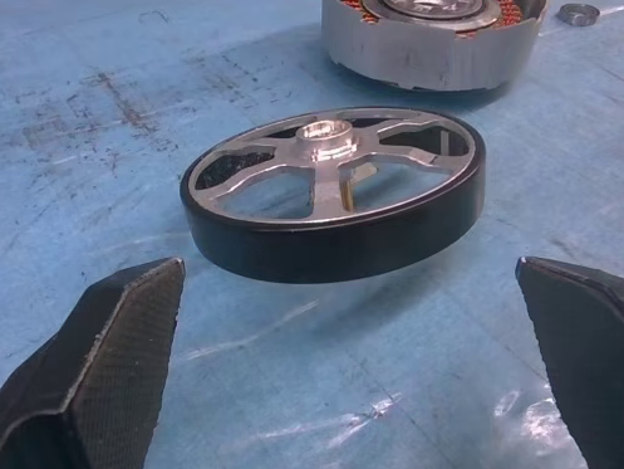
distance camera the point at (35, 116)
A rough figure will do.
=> 206 mm.
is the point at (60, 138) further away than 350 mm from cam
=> No.
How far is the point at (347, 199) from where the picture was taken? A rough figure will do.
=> 124 mm.
